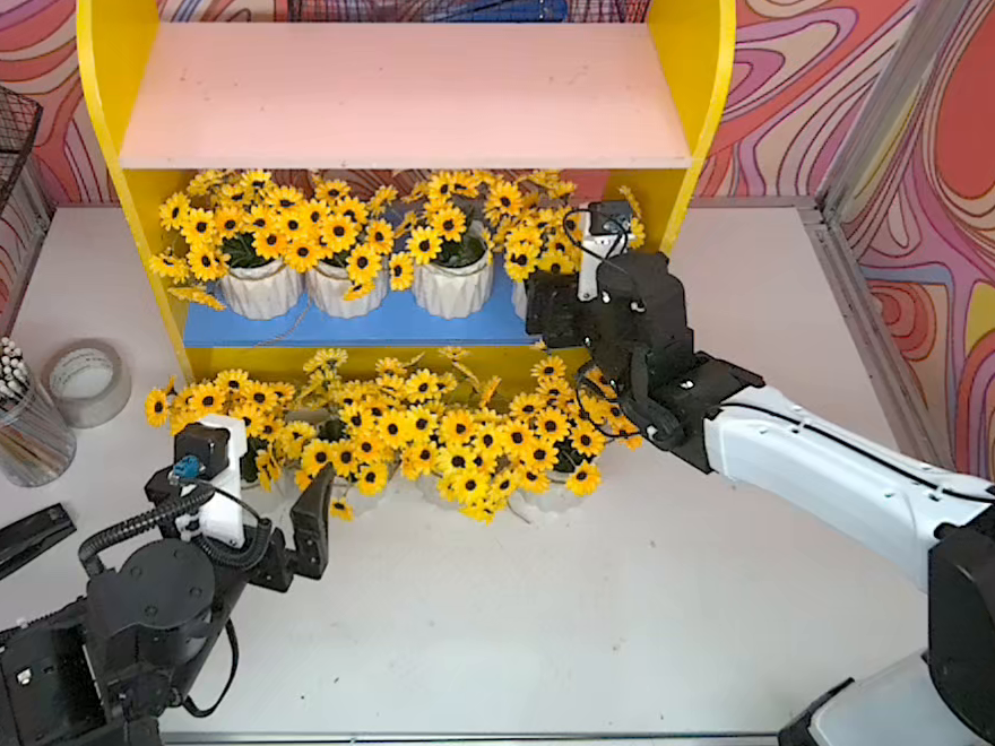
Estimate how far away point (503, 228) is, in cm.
83.7
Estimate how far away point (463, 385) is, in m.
0.885
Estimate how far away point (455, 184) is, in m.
0.816
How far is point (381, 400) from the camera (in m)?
0.857
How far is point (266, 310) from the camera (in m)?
0.903
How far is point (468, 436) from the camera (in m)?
0.815
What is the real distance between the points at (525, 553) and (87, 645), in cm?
50.6
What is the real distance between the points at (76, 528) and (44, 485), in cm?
7.0
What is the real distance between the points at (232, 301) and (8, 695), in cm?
47.0
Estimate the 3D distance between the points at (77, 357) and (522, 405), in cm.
55.6
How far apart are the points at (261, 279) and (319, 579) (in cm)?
34.0
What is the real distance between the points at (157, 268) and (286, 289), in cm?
14.7
